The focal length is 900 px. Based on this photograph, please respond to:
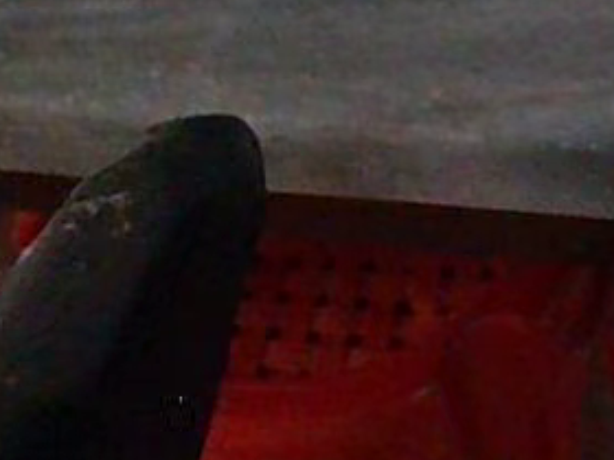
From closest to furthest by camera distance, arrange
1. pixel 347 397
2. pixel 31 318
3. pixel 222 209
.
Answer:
pixel 31 318, pixel 222 209, pixel 347 397

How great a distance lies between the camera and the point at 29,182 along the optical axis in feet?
0.43

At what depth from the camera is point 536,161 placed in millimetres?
104

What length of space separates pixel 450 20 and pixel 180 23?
0.122 feet

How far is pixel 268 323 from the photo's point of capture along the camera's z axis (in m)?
0.38

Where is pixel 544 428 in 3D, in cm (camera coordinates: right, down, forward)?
(10.6, 8.8, 39.3)

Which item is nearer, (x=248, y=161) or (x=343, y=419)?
(x=248, y=161)

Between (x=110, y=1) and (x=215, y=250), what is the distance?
5.8 cm

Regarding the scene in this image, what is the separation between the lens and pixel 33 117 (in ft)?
0.40

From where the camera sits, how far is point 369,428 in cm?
36.4

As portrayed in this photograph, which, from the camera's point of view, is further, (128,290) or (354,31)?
(354,31)

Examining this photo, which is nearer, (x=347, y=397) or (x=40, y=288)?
(x=40, y=288)

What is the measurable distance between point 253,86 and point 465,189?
3.0cm

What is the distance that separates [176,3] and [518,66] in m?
0.05

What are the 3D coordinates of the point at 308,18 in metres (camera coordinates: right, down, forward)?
(0.000, -0.029, 0.120)

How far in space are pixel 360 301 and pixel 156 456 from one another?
301 mm

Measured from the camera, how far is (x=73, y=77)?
122 millimetres

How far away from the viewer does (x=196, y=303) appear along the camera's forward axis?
8.1cm

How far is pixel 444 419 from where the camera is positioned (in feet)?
1.21

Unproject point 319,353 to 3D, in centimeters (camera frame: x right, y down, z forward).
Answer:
(0.6, 4.9, 36.8)

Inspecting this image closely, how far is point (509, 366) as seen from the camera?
14.22 inches

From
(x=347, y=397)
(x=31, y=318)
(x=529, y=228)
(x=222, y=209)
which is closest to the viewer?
(x=31, y=318)

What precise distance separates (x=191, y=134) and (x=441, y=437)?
1.005 feet
